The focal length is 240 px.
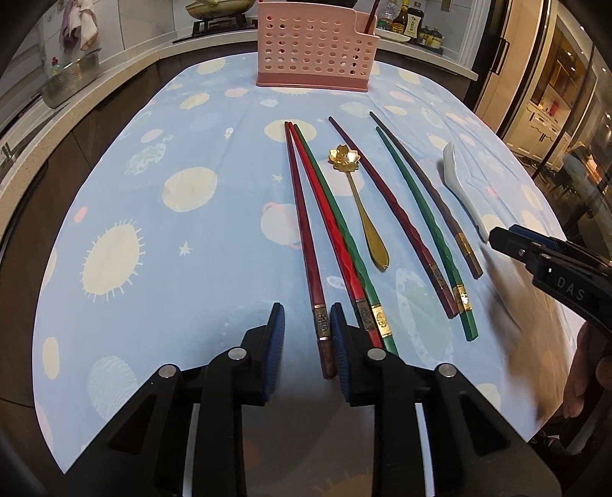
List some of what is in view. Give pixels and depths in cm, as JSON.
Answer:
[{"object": "gold flower spoon", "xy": [359, 202], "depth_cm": 17.6}, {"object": "dark red chopstick", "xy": [303, 229], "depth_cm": 15.7}, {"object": "blue tablecloth", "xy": [172, 267], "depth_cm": 13.4}]

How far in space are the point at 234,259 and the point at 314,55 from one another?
0.320 metres

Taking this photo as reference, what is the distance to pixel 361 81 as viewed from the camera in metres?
0.308

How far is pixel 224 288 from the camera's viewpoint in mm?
131

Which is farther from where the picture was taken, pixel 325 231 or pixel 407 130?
pixel 407 130

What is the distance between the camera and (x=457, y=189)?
0.639 ft

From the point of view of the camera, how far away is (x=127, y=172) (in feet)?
0.591

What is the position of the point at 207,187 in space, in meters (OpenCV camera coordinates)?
(-0.079, -0.048, 0.172)

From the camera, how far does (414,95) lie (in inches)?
13.71

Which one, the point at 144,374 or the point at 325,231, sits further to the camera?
the point at 325,231

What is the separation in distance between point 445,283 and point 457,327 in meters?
0.031

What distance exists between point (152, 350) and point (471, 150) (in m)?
0.418

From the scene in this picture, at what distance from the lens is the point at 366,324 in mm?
123

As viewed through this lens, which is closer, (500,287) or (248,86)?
(500,287)

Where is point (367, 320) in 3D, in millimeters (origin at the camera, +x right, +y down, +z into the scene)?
(34, 41, 125)

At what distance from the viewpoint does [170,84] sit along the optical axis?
1.073 feet

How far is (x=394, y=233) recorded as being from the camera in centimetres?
16.3

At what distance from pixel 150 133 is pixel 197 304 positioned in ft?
0.778
